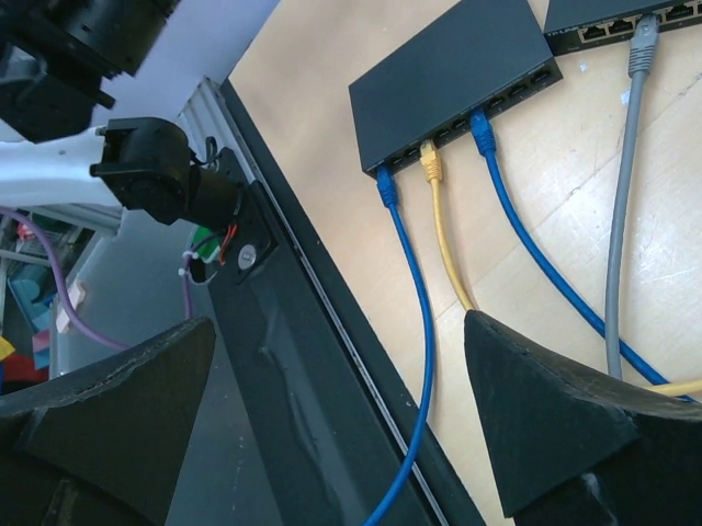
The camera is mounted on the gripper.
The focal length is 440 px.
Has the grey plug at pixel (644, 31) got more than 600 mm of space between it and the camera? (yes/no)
no

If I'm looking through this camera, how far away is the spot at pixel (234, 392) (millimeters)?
about 426 mm

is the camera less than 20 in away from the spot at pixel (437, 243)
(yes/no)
yes

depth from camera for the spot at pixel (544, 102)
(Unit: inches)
about 11.6 in

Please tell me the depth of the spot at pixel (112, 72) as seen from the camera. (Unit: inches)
about 11.9 in

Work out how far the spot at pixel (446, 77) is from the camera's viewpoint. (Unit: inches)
about 12.8 in

